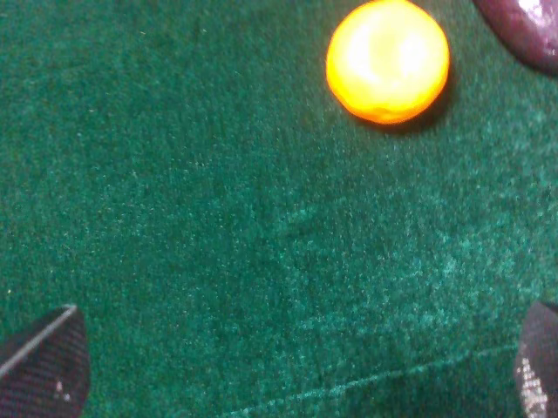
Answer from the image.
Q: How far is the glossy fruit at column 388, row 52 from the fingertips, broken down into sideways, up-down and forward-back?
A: 6.0 centimeters right, then 3.9 centimeters up, then 22.6 centimeters forward.
